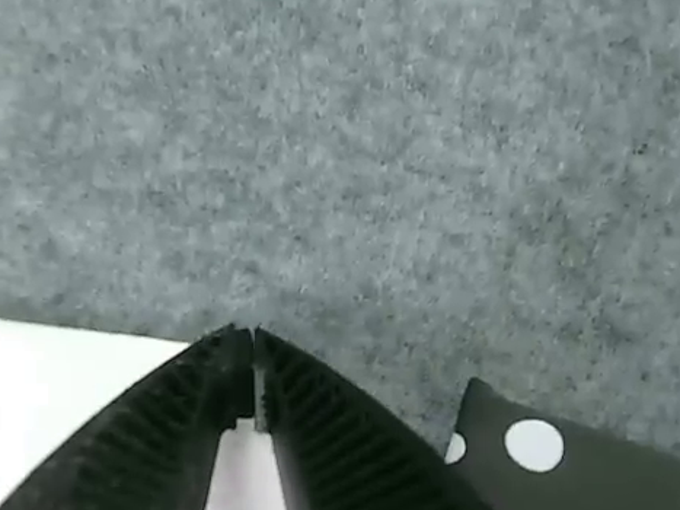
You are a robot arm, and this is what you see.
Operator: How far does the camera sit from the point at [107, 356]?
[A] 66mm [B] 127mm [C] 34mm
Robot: B
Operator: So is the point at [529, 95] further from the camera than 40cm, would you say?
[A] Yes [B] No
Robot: B
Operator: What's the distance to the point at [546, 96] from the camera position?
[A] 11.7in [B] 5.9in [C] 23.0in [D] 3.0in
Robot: B
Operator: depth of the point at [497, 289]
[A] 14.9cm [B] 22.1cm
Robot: A
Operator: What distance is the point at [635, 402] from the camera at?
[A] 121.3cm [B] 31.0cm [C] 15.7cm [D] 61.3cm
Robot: C
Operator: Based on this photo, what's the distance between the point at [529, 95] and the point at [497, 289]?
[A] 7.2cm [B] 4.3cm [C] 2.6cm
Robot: B
